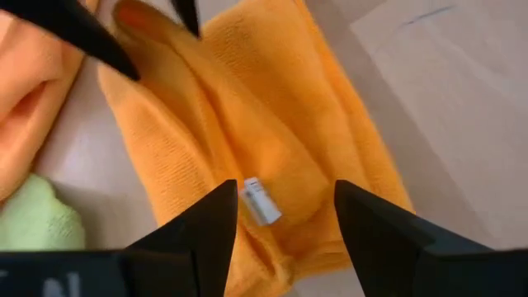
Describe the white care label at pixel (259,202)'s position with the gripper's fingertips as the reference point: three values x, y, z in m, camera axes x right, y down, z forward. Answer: -0.012, 0.005, 0.012
